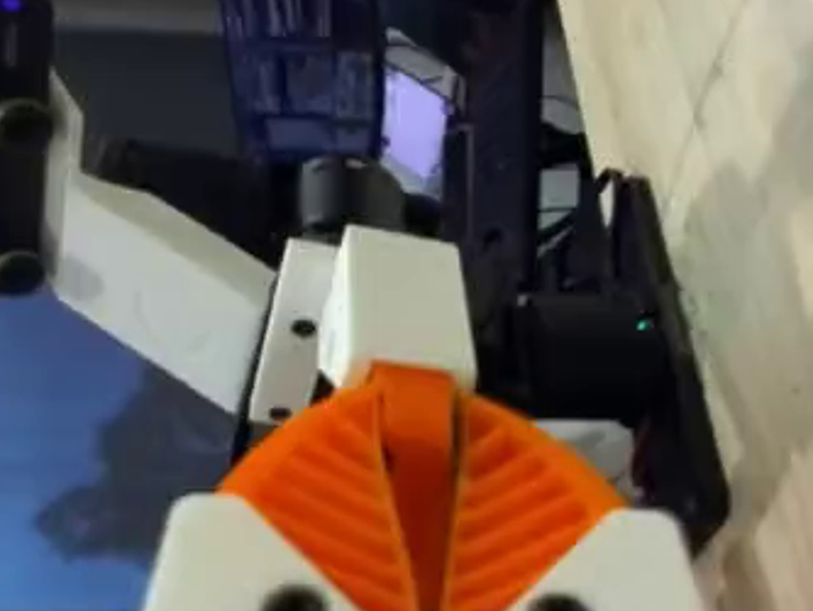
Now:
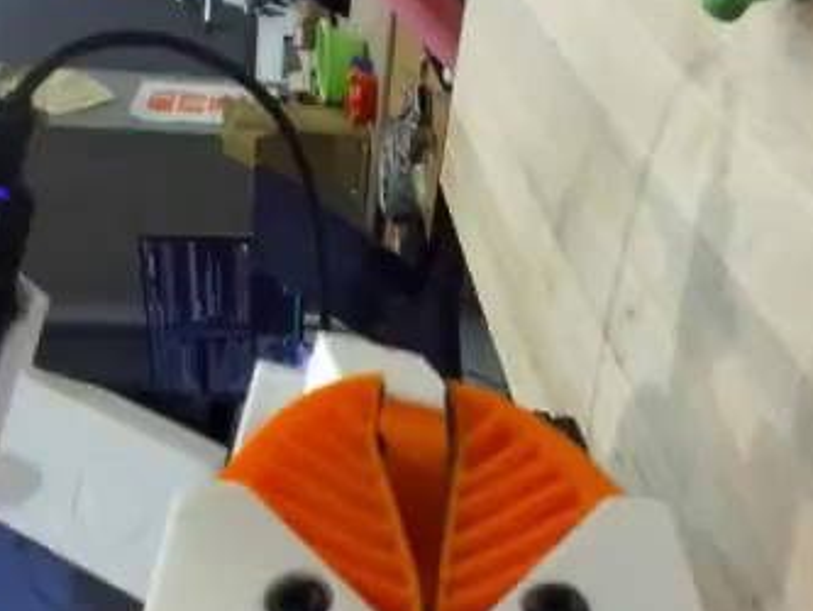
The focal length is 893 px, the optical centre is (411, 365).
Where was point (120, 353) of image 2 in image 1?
[201, 65]
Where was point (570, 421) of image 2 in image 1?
[643, 182]
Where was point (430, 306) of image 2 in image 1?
[515, 31]
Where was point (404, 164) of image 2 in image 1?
out of view
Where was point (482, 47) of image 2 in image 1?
out of view
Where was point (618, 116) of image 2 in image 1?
out of view
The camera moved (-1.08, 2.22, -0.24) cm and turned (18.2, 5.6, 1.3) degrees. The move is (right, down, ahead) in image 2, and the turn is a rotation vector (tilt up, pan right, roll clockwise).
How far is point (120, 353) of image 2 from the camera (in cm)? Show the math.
Match in image 1: (201, 65)
Lens distortion: small
Without the rotation = (201, 65) rotated by (-18.2, -5.6, -1.3) degrees = (116, 361)
Parallax in y = 361 − 353 = 8 px, too small to triangulate
Depth by eye ≈ 218.6 cm
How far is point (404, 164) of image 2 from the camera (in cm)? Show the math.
Match in image 1: out of view, so can't triangulate
Depth by eye ≈ 130.2 cm
